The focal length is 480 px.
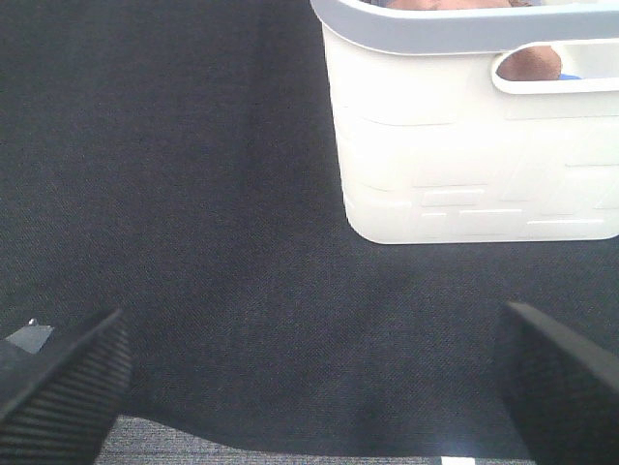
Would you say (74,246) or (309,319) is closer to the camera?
(309,319)

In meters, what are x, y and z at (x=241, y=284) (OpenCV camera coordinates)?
(-0.053, 0.053, 0.376)

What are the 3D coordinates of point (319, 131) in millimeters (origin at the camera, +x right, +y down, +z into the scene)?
(9, -81, 463)

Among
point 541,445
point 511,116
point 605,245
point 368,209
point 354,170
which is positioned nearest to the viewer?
point 541,445

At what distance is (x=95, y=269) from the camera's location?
1.275 ft

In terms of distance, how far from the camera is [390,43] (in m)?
0.209

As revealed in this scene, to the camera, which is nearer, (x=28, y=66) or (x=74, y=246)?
(x=74, y=246)

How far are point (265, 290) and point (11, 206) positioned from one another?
241mm

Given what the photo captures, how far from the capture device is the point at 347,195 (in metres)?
0.348

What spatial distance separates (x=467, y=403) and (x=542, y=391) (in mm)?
252

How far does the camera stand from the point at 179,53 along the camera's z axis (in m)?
0.534

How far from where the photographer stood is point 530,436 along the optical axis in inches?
3.83

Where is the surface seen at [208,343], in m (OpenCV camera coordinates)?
(-0.073, 0.092, 0.351)

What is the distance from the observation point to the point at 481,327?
13.75 inches

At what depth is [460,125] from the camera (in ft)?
0.845

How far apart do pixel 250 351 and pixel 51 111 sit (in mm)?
328

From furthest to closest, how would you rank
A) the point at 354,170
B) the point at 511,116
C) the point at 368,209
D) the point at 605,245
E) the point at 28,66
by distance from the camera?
1. the point at 28,66
2. the point at 605,245
3. the point at 368,209
4. the point at 354,170
5. the point at 511,116

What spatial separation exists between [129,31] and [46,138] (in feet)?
0.552

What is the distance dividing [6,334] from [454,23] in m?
0.365

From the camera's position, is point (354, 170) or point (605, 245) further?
point (605, 245)

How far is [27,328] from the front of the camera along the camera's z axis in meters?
0.362

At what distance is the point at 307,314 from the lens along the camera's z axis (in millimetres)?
360

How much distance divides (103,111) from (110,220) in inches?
5.33
